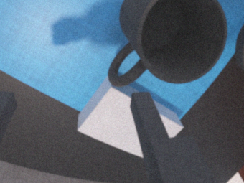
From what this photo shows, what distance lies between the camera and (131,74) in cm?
15.3

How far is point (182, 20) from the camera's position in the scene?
20.4cm

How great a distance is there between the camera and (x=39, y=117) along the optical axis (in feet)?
0.828

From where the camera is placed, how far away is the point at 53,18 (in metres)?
0.189

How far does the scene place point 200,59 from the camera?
0.529 feet

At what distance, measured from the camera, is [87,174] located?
32.9 cm

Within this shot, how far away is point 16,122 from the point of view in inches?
9.89

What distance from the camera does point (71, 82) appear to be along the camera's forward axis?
0.231m
